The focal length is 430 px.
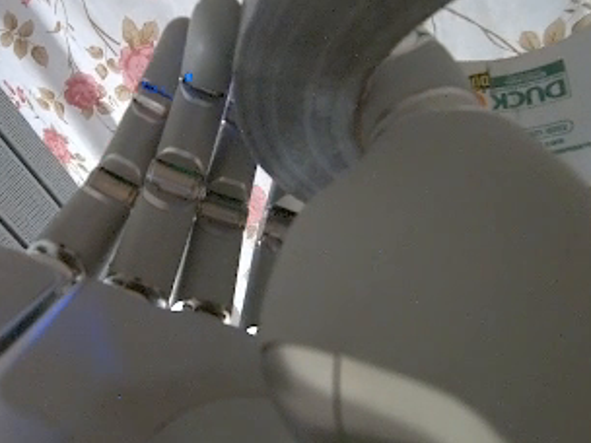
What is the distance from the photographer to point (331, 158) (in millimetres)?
105

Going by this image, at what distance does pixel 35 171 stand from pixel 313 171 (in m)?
1.46

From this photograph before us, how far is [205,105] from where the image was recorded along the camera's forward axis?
118mm

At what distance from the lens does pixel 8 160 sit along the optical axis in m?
1.21

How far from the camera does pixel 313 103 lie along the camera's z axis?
3.58 inches

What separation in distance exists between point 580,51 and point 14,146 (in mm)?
1475

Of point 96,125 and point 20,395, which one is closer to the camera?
point 20,395

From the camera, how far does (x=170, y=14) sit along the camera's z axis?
454 mm

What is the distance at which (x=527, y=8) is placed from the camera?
0.42 metres

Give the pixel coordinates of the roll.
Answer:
[527,39]

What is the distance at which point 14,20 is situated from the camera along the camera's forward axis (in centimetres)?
47.2

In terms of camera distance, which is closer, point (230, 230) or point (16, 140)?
point (230, 230)

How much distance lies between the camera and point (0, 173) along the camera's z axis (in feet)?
3.87

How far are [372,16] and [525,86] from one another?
0.09 meters

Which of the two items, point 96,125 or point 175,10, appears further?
point 96,125

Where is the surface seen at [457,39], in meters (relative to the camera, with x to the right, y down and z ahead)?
(0.150, -0.161, 0.442)

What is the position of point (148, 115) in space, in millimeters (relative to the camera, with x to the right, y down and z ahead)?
(-43, -29, 120)
